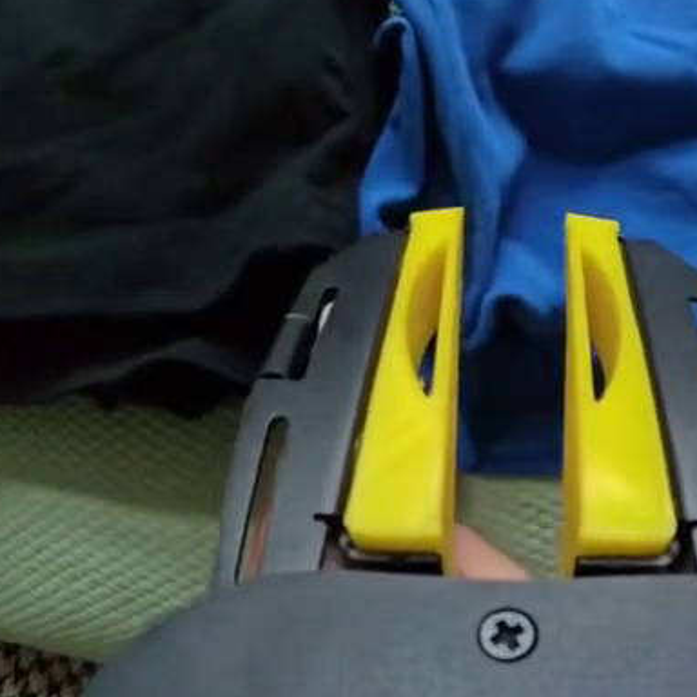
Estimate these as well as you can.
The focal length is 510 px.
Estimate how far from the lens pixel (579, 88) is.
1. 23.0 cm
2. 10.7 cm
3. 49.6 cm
1
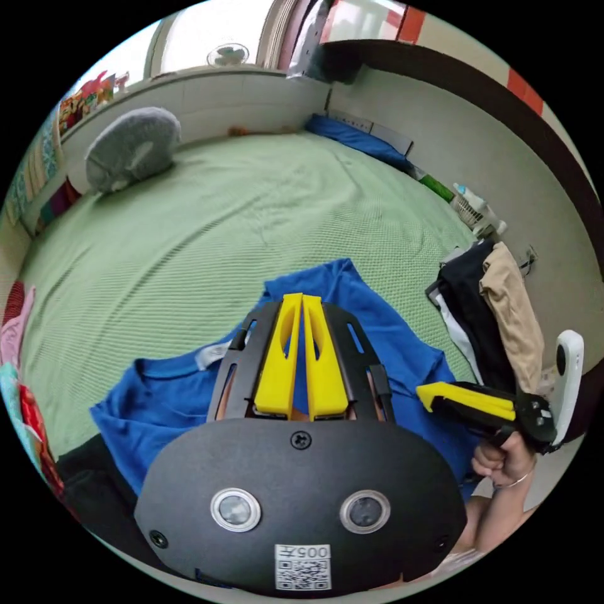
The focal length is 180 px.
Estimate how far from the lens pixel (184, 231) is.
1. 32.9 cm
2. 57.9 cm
1
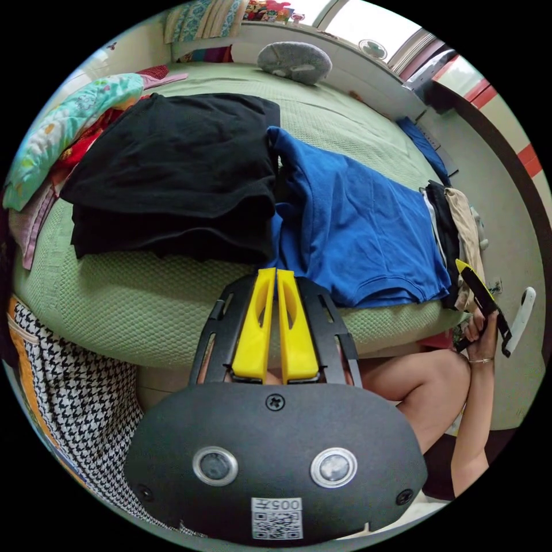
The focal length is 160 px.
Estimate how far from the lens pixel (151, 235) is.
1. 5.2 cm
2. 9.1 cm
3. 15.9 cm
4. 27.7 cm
3
